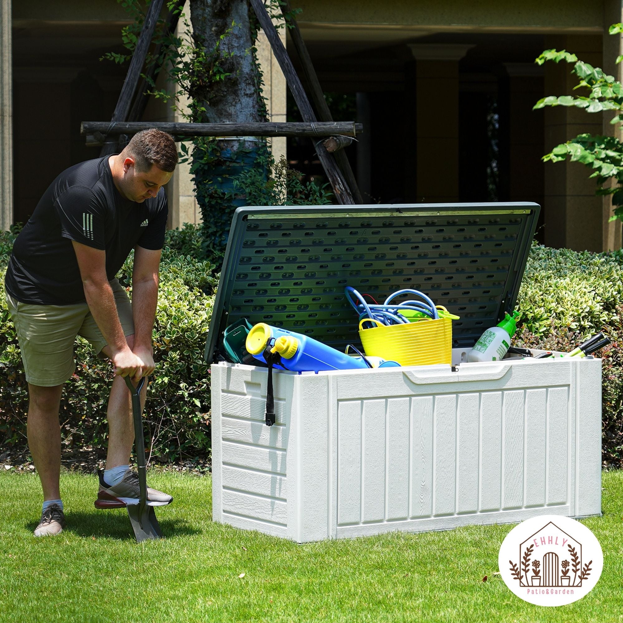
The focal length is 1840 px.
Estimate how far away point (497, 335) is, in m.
9.23
